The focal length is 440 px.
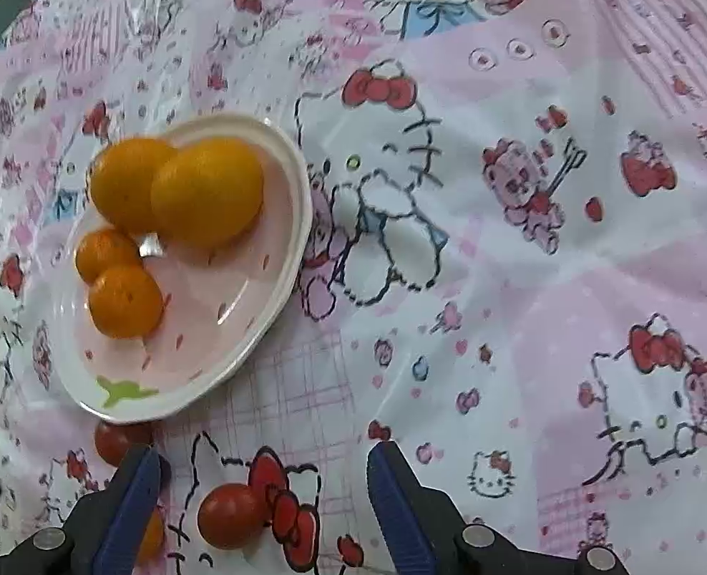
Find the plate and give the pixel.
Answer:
(208, 366)

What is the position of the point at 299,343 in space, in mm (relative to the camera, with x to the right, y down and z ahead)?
(-24, 25, 196)

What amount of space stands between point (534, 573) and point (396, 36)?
257mm

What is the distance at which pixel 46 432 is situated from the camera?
0.24 metres

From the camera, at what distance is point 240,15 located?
28.8 cm

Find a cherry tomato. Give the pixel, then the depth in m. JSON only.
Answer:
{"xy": [230, 514], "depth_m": 0.165}

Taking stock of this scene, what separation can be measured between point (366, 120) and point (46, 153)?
34.7cm

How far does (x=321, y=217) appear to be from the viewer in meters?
0.21

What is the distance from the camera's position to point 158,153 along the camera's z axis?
9.35 inches

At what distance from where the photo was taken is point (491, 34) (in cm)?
20.6

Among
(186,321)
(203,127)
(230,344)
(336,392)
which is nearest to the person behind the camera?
(336,392)

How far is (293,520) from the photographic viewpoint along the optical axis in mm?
169

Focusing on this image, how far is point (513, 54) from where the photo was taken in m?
0.20

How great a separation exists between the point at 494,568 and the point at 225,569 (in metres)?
0.16

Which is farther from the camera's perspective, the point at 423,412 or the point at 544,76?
the point at 544,76

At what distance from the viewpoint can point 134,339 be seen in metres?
0.24

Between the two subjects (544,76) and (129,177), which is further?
(129,177)

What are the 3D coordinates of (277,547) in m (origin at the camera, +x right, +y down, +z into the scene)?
(-0.029, 0.112, 0.166)

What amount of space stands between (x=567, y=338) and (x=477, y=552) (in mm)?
110
